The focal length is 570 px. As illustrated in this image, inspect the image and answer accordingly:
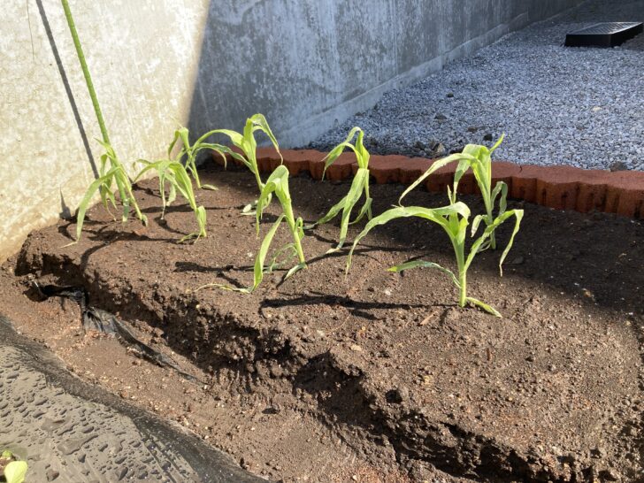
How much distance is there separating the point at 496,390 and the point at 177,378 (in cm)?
84

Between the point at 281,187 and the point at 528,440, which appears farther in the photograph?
the point at 281,187

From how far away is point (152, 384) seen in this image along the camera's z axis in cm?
154

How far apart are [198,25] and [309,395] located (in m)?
1.84

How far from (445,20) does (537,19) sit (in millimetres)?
2422

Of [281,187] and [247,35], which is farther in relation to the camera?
[247,35]

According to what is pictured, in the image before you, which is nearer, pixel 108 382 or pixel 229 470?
pixel 229 470

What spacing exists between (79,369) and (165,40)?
1.44 metres

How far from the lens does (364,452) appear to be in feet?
4.16

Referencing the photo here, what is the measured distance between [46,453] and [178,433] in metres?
0.27

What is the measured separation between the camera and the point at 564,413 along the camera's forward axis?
121 centimetres

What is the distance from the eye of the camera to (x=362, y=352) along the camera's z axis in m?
1.38

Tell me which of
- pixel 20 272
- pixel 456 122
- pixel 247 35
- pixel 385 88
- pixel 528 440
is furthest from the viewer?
pixel 385 88

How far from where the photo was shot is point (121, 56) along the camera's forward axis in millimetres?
2232

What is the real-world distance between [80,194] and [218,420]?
1236 millimetres

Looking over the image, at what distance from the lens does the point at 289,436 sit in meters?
1.33

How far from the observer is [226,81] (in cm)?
272

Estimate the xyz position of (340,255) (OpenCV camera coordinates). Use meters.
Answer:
(0.06, 0.04, 1.77)

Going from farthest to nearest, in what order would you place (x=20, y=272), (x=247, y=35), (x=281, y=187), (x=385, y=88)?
(x=385, y=88) → (x=247, y=35) → (x=20, y=272) → (x=281, y=187)

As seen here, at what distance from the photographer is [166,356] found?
5.27 ft

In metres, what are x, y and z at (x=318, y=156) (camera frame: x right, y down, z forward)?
(-0.02, -0.37, 2.44)

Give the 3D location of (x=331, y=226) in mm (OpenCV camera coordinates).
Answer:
(32, -54, 1979)

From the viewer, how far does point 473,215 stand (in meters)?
1.89
